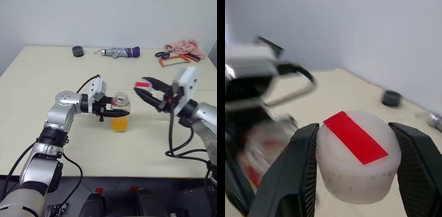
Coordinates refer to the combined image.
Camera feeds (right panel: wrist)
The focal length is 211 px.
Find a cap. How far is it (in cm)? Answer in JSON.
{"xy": [357, 155], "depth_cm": 7.9}
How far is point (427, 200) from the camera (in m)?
0.064
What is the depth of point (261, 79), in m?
0.163
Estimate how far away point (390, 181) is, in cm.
8.3
